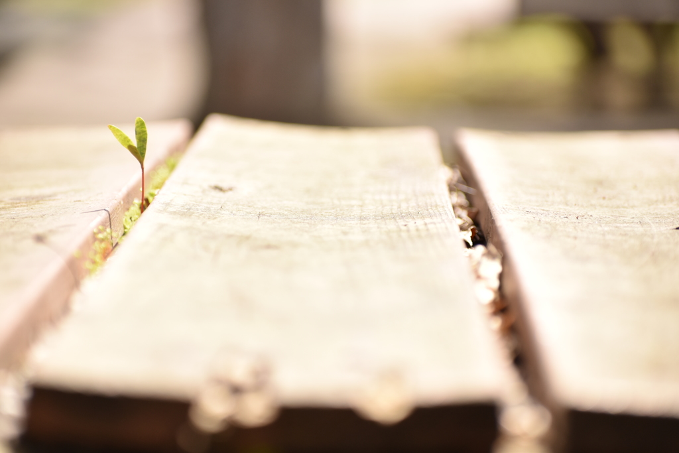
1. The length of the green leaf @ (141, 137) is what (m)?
0.015 m.
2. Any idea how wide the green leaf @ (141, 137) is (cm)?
0.4 cm.
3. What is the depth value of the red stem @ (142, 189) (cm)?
31.2 cm.
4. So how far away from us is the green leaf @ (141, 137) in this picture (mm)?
311 mm.
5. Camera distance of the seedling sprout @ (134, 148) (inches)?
12.2 in.
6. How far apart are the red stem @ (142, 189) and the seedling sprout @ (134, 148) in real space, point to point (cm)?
1.3 cm.
